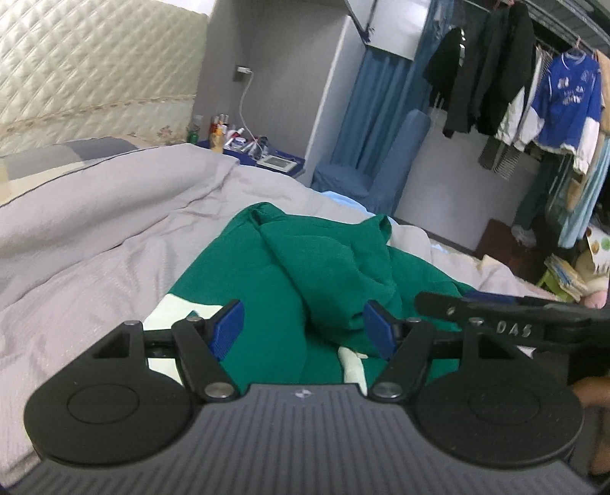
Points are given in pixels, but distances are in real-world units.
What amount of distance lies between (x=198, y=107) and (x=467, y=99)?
4.402ft

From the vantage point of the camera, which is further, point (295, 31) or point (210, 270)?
point (295, 31)

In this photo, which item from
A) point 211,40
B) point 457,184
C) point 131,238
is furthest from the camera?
point 457,184

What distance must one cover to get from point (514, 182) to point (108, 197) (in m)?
2.799

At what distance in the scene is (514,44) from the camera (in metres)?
0.860

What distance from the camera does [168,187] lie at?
21.68 inches

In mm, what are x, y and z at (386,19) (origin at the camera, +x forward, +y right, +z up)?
(1781, 618, 1783)

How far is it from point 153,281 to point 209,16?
1.204 metres

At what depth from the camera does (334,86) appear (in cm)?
152.7

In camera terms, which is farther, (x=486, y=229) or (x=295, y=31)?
(x=486, y=229)

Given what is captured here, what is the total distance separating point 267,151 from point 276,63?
52.8 centimetres

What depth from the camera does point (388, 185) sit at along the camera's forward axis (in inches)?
66.71

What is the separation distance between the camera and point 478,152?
2.099 metres

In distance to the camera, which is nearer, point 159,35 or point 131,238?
point 131,238

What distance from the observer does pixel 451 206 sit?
2371 mm

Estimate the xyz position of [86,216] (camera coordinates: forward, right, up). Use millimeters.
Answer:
(358, -361, 36)

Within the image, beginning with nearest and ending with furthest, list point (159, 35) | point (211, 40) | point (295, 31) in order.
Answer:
point (159, 35) < point (211, 40) < point (295, 31)

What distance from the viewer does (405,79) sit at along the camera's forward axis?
6.560 ft

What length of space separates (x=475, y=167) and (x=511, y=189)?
0.426 m

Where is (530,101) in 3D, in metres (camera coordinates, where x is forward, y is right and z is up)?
(1.274, 1.410, 0.881)

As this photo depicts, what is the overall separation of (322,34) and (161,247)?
1421mm

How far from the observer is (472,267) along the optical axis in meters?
0.626

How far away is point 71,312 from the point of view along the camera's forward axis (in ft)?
0.847
